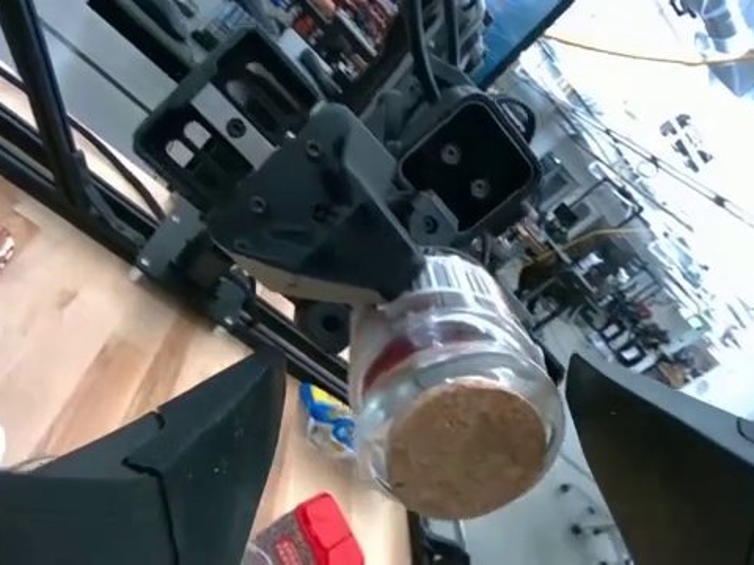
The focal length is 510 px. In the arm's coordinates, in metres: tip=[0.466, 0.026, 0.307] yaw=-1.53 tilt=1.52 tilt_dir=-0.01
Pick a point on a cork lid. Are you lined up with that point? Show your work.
Cork lid: pixel (475, 444)
Going straight down, the gripper lands at: (430, 371)
Gap right in the picture ≈ 0.005 m
Gap up in the picture ≈ -0.021 m
Picture right, in the arm's axes = (cos(yaw), sin(yaw)) = (cos(-1.53), sin(-1.53)) = (0.041, -0.999)
Picture up, in the arm's axes = (-sin(yaw), cos(yaw)) = (0.999, 0.041)
Move = gap right × picture right + gap up × picture up = 0.005 × (0.041, -0.999) + (-0.021) × (0.999, 0.041) = (-0.021, -0.006) m
Target = tip + move = (0.466, 0.026) + (-0.021, -0.006) = (0.445, 0.020) m
Distance to move = √((-0.021)² + (-0.006)²) = 0.022 m
Lined up (within 0.02 m)? 0.022 ≥ 0.02, so no
